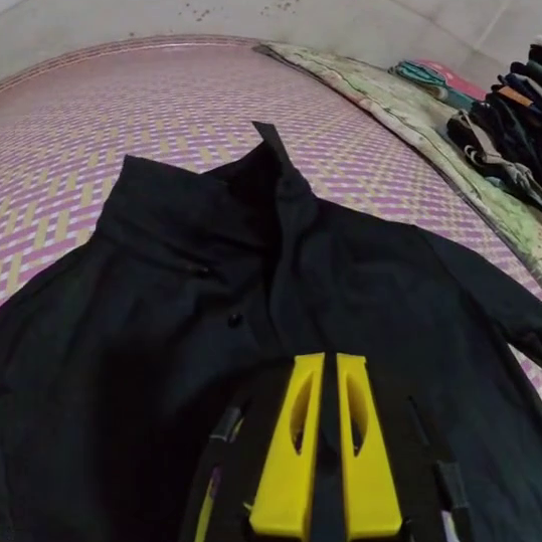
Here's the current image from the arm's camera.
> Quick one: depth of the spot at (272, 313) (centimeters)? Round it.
19
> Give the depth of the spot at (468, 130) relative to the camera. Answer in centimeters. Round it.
53
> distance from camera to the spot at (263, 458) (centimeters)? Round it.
7
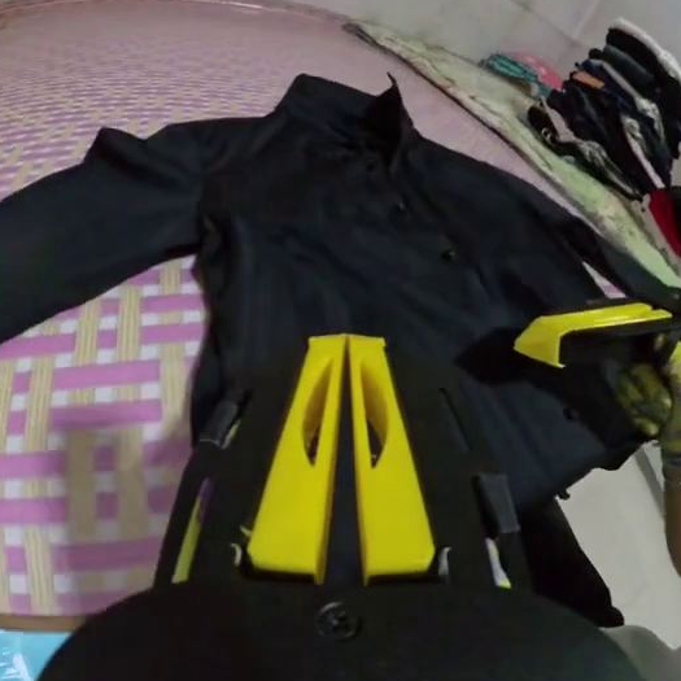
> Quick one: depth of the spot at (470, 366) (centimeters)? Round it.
25
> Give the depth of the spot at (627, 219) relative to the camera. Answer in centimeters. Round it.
56
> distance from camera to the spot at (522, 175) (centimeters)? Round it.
59
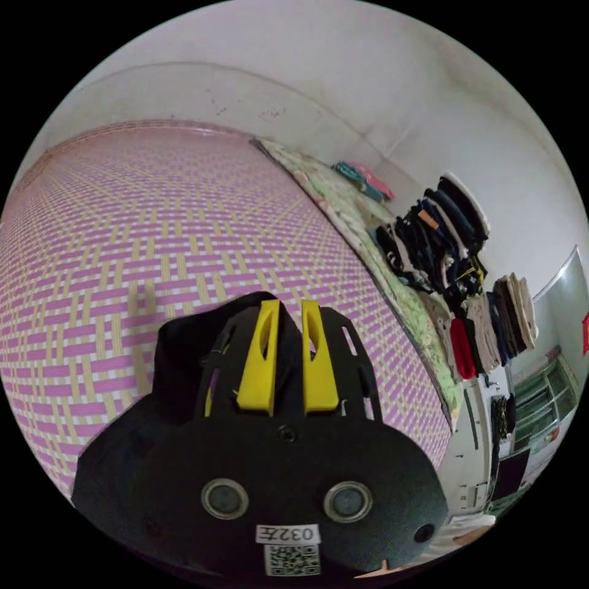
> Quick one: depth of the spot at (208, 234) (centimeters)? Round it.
28
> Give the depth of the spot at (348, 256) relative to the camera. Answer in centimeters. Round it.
48
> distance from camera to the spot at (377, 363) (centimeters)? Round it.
30
